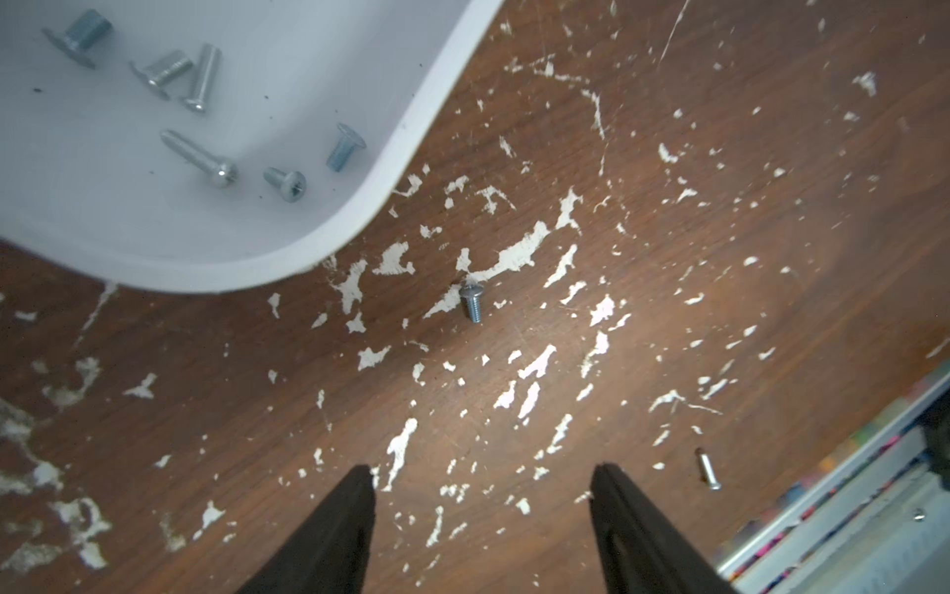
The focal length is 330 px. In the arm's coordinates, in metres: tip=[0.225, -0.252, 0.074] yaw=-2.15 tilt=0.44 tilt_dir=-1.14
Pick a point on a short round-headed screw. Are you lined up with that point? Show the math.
Short round-headed screw: at (288, 182)
Spot straight below the gripper: (447, 394)
Error right in the image ~ -0.059 m
Error up in the image ~ 0.086 m
Image right, in the arm's axes = (cos(yaw), sin(yaw)) = (cos(-2.15), sin(-2.15)) = (-0.547, -0.837)
Image up, in the arm's axes = (-sin(yaw), cos(yaw)) = (0.837, -0.547)
Move = error right * image right + error up * image up = -0.059 * (-0.547, -0.837) + 0.086 * (0.837, -0.547) = (0.104, 0.002) m
New position = tip + move = (0.225, -0.252) + (0.104, 0.002) = (0.329, -0.250) m
Distance to move = sqrt(0.104**2 + 0.002**2) = 0.104 m
Lined up (within 0.02 m)? 0.104 >= 0.02, so no
